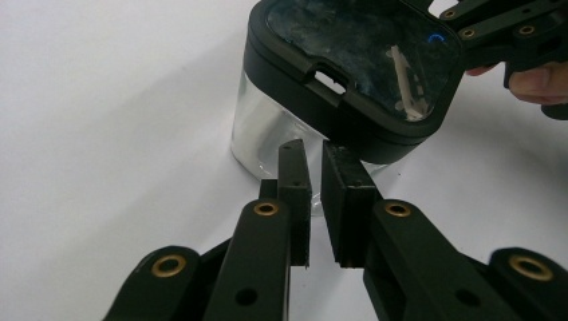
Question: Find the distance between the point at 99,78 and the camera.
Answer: Looks like 17 centimetres.

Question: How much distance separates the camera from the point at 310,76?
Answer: I'd say 9 centimetres.

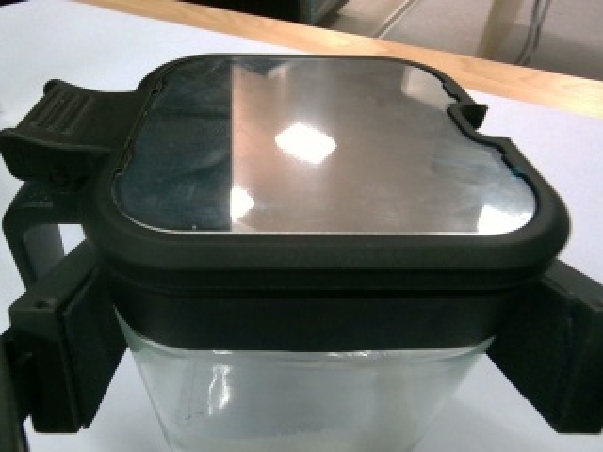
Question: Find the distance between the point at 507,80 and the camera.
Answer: Looks like 34 centimetres.

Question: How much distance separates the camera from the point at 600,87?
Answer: I'd say 33 centimetres.

